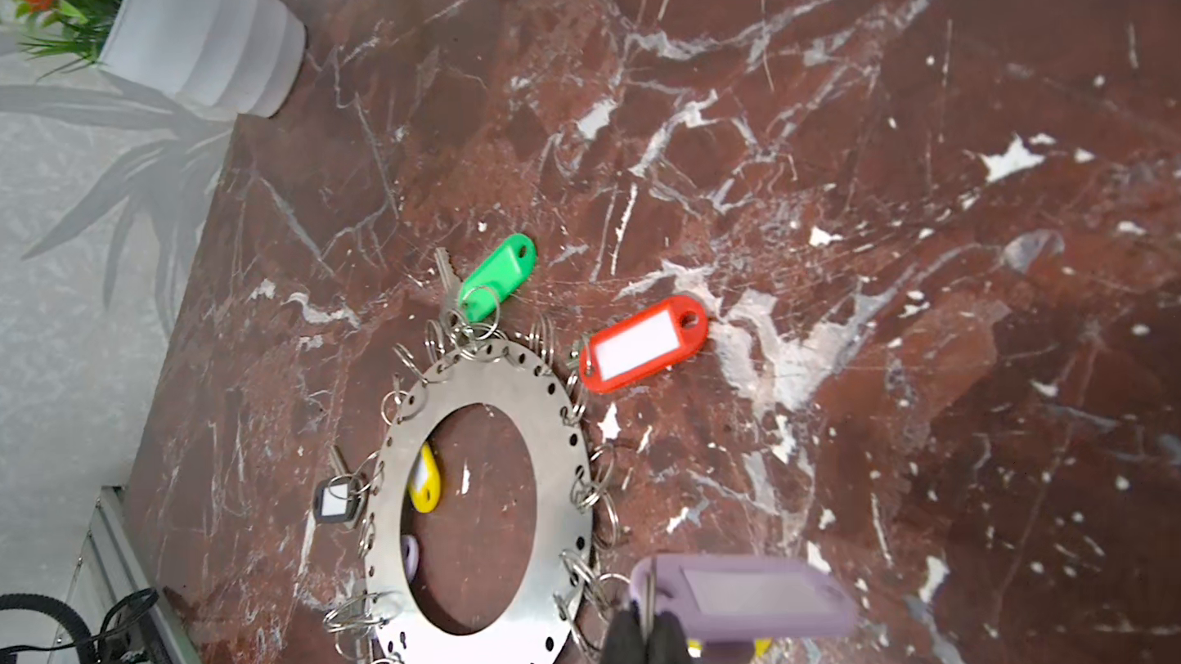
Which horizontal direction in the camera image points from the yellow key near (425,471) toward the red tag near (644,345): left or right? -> right
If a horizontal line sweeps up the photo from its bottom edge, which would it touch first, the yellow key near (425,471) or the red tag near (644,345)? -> the yellow key
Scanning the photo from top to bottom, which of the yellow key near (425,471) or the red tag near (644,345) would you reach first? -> the red tag
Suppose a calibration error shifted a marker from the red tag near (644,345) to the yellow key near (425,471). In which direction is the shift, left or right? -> left
